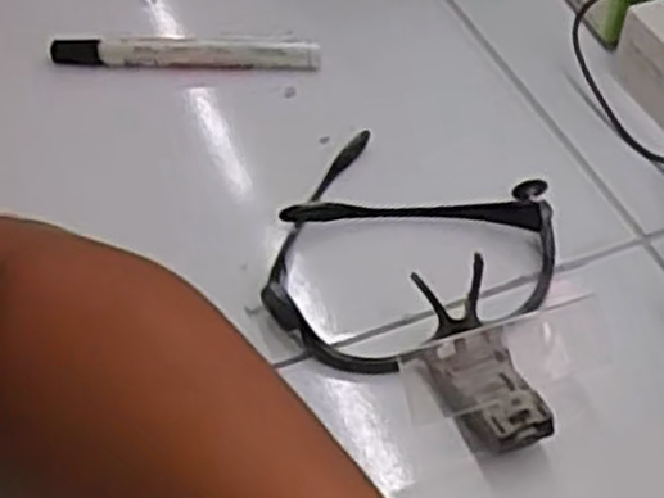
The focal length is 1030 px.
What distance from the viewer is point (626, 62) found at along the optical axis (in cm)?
55.0

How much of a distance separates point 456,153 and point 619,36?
0.113 m

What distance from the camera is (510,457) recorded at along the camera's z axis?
40.7 centimetres

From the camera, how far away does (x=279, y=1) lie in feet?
2.239

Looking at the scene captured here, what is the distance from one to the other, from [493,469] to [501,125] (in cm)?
21.7

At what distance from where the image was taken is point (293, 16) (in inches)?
26.67

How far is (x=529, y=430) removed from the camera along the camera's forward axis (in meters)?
0.392

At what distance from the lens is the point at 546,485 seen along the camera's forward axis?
1.323 feet

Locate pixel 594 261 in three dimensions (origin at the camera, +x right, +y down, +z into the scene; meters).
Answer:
(0.124, 0.006, 0.480)

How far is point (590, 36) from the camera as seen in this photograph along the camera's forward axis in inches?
22.17

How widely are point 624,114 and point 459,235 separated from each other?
0.134 m

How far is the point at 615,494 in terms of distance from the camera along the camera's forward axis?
398mm

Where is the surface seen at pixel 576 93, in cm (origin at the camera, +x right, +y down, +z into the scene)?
(13.3, -8.5, 54.8)

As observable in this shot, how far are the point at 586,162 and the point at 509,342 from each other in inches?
5.39

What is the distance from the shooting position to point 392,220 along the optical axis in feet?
1.609

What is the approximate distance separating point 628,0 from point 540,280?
7.09 inches

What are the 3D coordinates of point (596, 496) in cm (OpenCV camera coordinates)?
(10.2, 9.5, 39.9)
